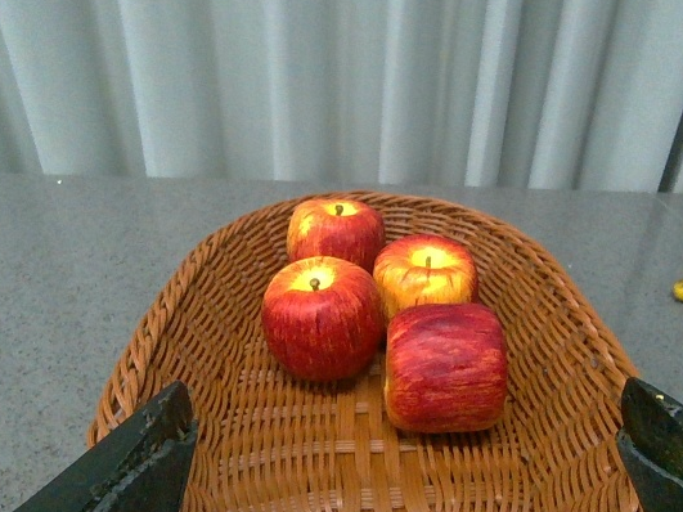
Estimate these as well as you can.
**dist the apples near (324, 320) to the surface at (349, 41)? Tell me briefly.**
Best guess: 0.454 m.

**Is the surface at (349, 41) at less than 0.34 m from the camera?**
Nope.

**Is the separation between the apples near (324, 320) and the camera under 0.53 m?**
Yep.

**Judge whether the surface at (80, 281) lies more than 0.33 m away from the camera.**
Yep.

